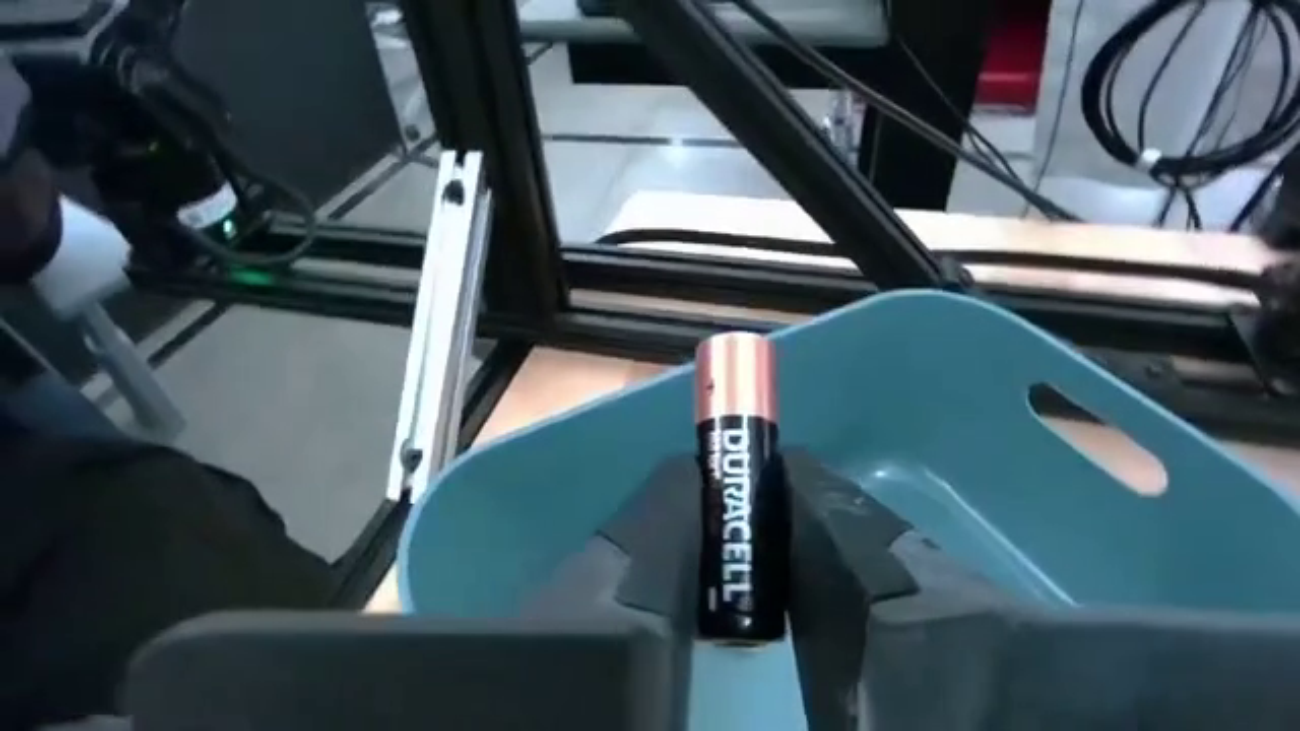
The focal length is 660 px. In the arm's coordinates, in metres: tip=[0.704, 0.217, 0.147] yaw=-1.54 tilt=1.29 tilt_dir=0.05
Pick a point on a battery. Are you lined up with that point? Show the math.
Battery: at (734, 498)
Spot straight below the gripper: (723, 480)
Offset right in the picture ≈ 0.001 m
Offset up in the picture ≈ -0.014 m
Picture right, in the arm's axes = (cos(yaw), sin(yaw)) = (cos(-1.54), sin(-1.54)) = (0.031, -1.000)
Picture up, in the arm's axes = (-sin(yaw), cos(yaw)) = (1.000, 0.031)
Move = offset right × picture right + offset up × picture up = 0.001 × (0.031, -1.000) + (-0.014) × (1.000, 0.031) = (-0.014, -0.001) m
Target = tip + move = (0.704, 0.217) + (-0.014, -0.001) = (0.690, 0.216) m
Length of the move = √((-0.014)² + (-0.001)²) = 0.014 m
Lined up (within 0.02 m)? 0.014 < 0.02, so yes
